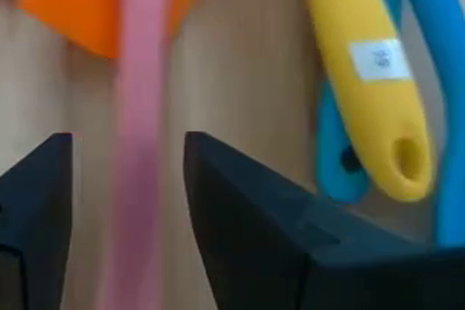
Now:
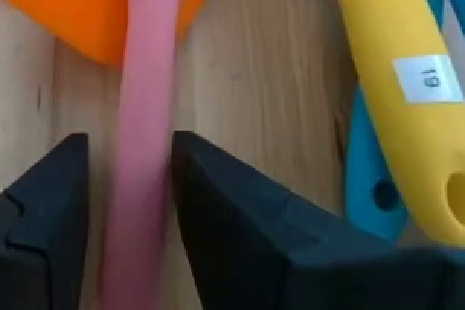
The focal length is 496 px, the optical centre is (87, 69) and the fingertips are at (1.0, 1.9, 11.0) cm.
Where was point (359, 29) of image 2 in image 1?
[322, 20]
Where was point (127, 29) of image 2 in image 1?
[123, 29]
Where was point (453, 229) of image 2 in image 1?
[400, 184]
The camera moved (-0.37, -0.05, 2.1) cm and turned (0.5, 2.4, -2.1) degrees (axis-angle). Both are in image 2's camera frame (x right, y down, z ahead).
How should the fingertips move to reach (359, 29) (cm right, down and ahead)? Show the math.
In image 1: (322, 20)
Lens distortion: small
With the camera's turn undone = (322, 20) rotated by (-0.5, -2.4, 2.1) degrees = (298, 33)
Parallax in x = 298 - 359 = -61 px
Pixels from centre = 298 - 87 = 211 px
Depth = (focal length * move right - pixels from centre * move ahead) / parallax = (496 * (-0.37) - 211 * 2.1) / (-61) = (-183.52 - 443.1) / (-61) = -626.62 / (-61) = 10.3 cm
Right of the camera = (x - centre x) * depth / focal length = (359 - 87) * 10.3 / 496 = 5.6 cm
Down from the camera = (y - centre y) * depth / focal length = (29 - 69) * 10.3 / 496 = -0.8 cm
From the fingertips = (right, down, depth) - fingertips = (5.6, -0.8, 10.3) - (1.0, 1.9, 11.0) = (4.6, -2.7, -0.7) cm
If I closed now, would that point be between the fingertips? no
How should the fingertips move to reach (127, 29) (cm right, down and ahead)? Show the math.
In image 1: (123, 29)
Lens distortion: small
With the camera's turn undone = (123, 29) rotated by (-0.5, -2.4, 2.1) degrees = (104, 34)
Parallax in x = 104 - 127 = -23 px
Pixels from centre = 104 - 87 = 17 px
Depth = (focal length * move right - pixels from centre * move ahead) / parallax = (496 * (-0.37) - 17 * 2.1) / (-23) = (-183.52 - 35.7) / (-23) = -219.22 / (-23) = 9.5 cm
Right of the camera = (x - centre x) * depth / focal length = (127 - 87) * 9.5 / 496 = 0.8 cm
Down from the camera = (y - centre y) * depth / focal length = (29 - 69) * 9.5 / 496 = -0.8 cm
From the fingertips = (right, down, depth) - fingertips = (0.8, -0.8, 9.5) - (1.0, 1.9, 11.0) = (-0.2, -2.7, -1.5) cm
If I closed now, would that point be between the fingertips? no
